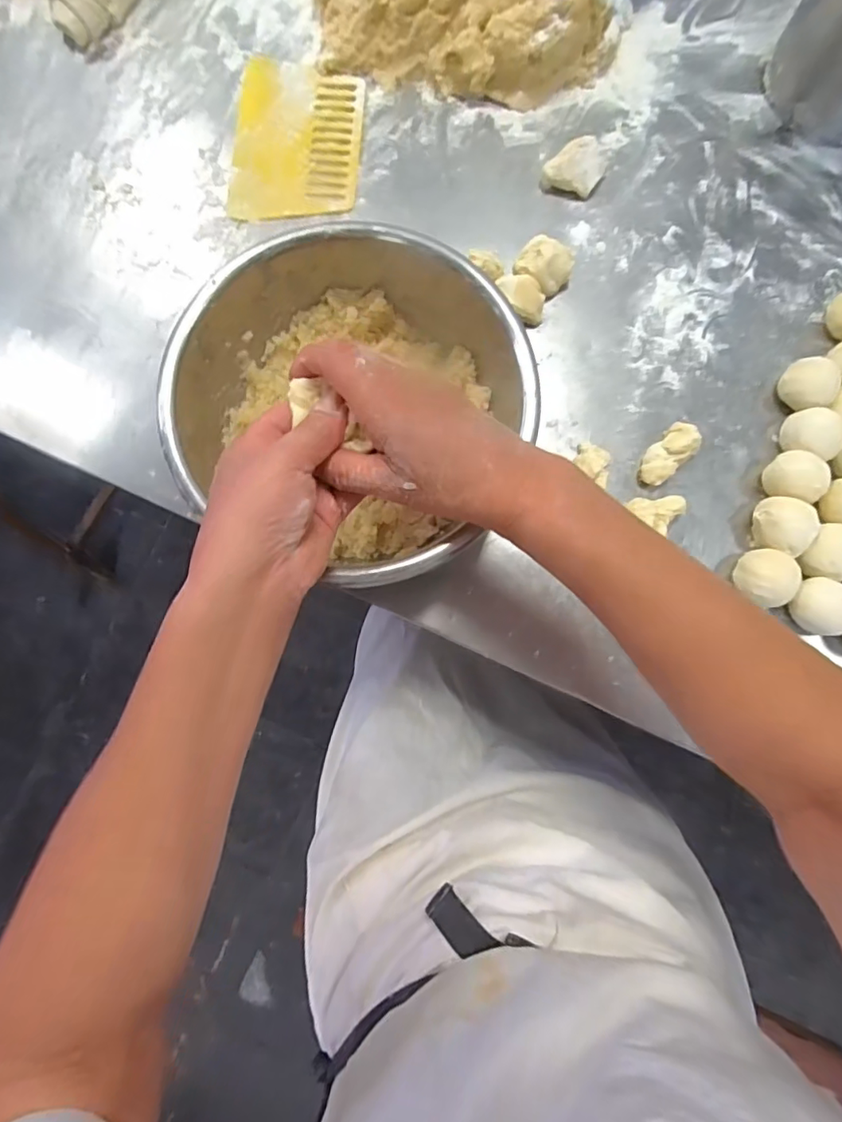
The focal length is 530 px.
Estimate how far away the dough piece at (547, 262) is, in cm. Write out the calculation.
Opposite edges: (522, 248), (568, 282)
True size ≈ 5.1 cm
Size in pixels = √((568 - 522)² + (282 - 248)²) = 57 px
Distance from the camera = focal length × true size / size in pixels = 530 × 5.1 / 57 = 47.4 cm
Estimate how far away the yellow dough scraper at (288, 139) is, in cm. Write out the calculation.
Opposite edges: (267, 57), (267, 221)
True size ≈ 15.4 cm
Size in pixels = 221 - 57 = 164 px
Distance from the camera = focal length × true size / size in pixels = 530 × 15.4 / 164 = 49.8 cm
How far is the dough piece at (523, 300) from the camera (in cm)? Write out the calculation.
Opposite edges: (503, 275), (539, 324)
True size ≈ 5.4 cm
Size in pixels = √((539 - 503)² + (324 - 275)²) = 61 px
Distance from the camera = focal length × true size / size in pixels = 530 × 5.4 / 61 = 46.9 cm
